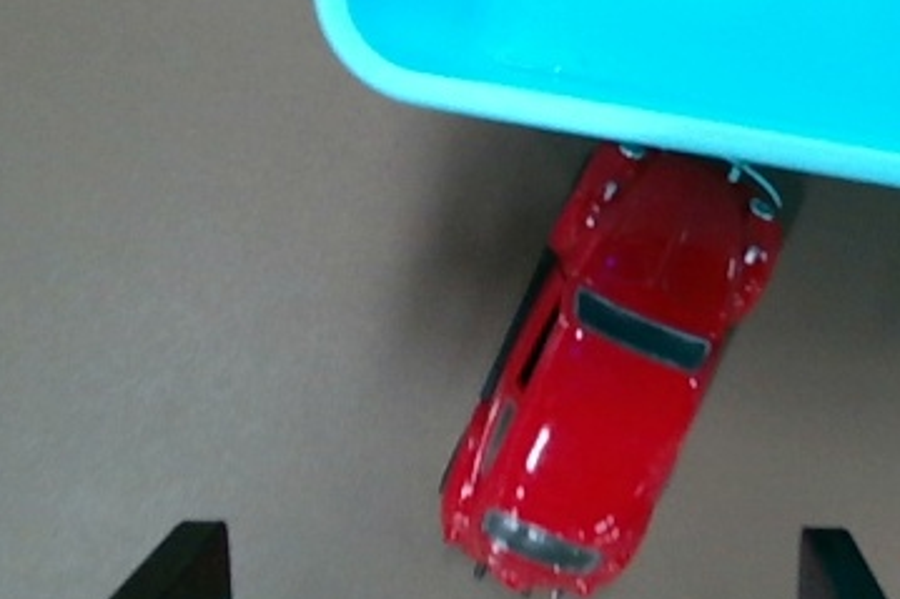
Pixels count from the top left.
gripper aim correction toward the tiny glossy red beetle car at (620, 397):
right: 2 centimeters, up: 1 centimeter
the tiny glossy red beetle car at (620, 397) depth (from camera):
20 centimeters
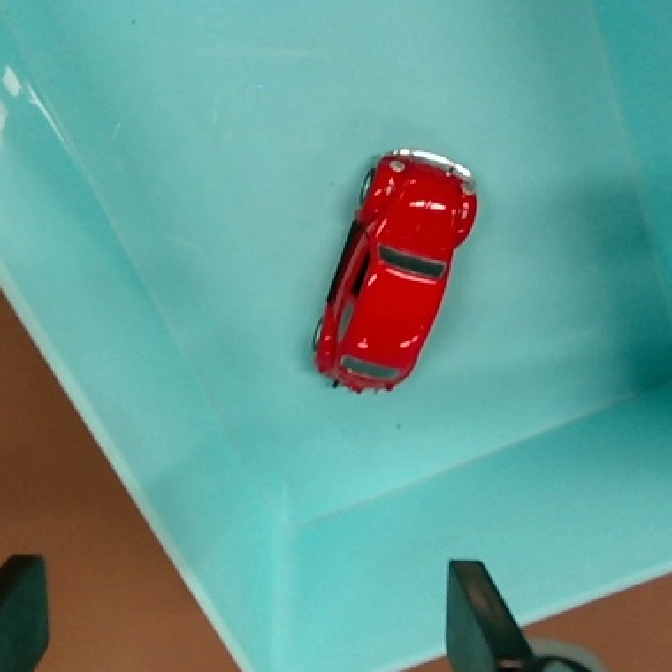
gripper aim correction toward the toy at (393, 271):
right: 5 centimeters, up: 7 centimeters
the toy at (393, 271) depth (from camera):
28 centimeters
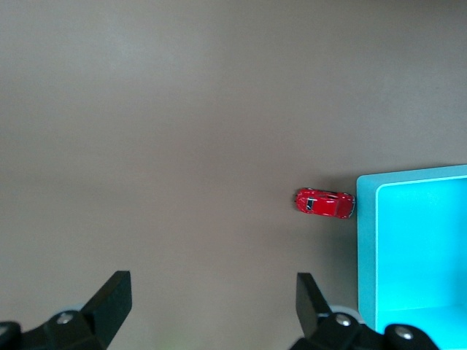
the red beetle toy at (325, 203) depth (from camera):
51 centimeters
